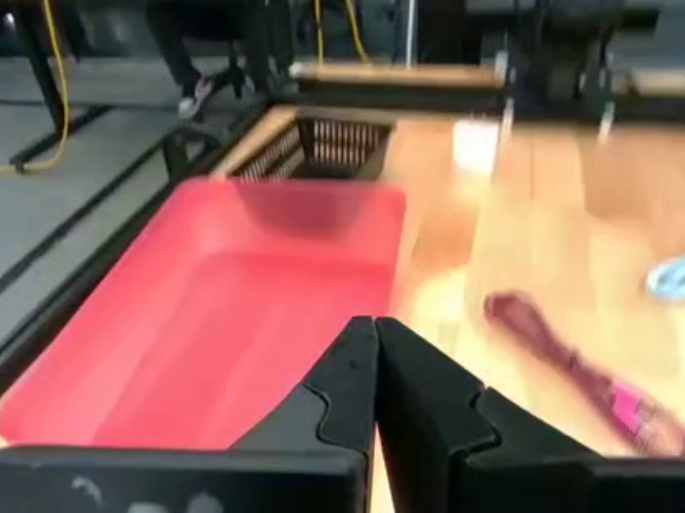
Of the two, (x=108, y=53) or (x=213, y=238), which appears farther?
(x=108, y=53)

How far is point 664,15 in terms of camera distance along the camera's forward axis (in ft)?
2.640

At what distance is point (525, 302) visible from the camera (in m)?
0.394

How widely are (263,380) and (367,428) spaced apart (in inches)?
11.91

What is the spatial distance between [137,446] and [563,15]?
57.0 cm

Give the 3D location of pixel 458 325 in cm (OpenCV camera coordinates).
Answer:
(8.2, 5.0, 39.0)

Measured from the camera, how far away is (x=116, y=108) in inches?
117.58

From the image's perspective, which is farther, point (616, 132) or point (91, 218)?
point (91, 218)

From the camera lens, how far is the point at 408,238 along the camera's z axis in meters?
0.477

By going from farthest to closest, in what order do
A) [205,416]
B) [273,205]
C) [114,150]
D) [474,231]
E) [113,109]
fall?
[113,109], [114,150], [474,231], [273,205], [205,416]

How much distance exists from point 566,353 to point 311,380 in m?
0.316

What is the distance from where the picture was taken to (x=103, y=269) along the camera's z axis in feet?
1.378

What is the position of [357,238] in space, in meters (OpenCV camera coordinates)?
(0.011, -0.015, 0.443)

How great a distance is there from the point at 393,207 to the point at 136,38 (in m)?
3.532

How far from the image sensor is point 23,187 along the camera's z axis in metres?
2.276

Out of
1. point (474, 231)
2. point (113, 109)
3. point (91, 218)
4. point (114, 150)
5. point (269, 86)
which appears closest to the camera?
point (474, 231)

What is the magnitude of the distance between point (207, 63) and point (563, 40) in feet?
8.410

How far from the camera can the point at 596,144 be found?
1.984 ft

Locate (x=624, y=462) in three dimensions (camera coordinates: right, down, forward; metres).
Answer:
(0.018, 0.013, 0.036)

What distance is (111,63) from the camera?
358.7 centimetres

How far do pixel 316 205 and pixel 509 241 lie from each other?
0.170 meters

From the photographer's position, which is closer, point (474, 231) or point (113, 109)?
point (474, 231)

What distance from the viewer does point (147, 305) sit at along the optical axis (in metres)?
0.383
